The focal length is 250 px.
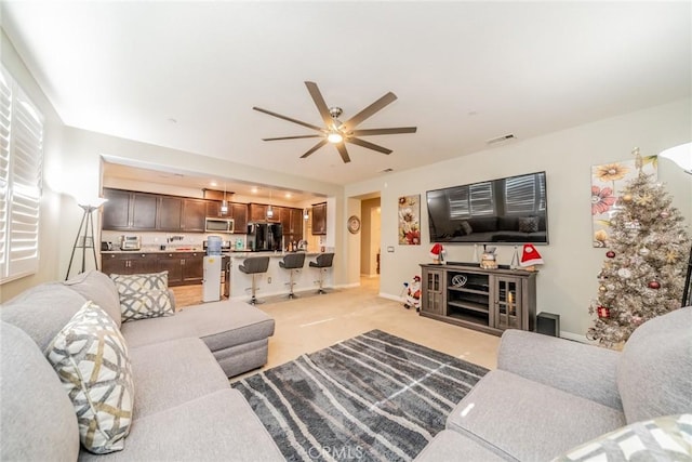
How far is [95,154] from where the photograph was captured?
3.21 meters

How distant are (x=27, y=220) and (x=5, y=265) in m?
0.56

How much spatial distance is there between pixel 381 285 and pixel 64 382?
4740 mm

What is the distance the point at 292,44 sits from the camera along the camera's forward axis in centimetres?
178

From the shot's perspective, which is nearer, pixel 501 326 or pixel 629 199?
pixel 629 199

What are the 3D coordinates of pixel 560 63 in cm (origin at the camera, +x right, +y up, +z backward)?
(166, 130, -192)

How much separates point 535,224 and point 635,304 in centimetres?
130

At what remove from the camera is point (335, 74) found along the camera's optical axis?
2.06 metres

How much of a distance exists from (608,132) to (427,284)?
2760 mm

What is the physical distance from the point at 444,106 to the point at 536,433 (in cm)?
262

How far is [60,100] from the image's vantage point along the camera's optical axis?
8.23ft

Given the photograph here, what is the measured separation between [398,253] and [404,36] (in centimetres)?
378

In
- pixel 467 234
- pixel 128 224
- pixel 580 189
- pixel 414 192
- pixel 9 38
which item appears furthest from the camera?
pixel 128 224

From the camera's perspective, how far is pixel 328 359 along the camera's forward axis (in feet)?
7.80

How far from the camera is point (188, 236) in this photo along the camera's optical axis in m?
6.67

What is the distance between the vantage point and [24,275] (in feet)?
6.83

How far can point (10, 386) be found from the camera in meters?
0.59

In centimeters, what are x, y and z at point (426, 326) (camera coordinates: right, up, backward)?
(110, -129, -337)

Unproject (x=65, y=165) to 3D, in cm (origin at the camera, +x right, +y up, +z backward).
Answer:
(-342, 80, -302)

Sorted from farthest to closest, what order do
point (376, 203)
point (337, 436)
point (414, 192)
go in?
point (376, 203) → point (414, 192) → point (337, 436)

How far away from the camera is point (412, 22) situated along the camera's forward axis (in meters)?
1.58

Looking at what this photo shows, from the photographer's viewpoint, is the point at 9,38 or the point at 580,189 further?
the point at 580,189

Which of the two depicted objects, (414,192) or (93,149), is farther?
(414,192)
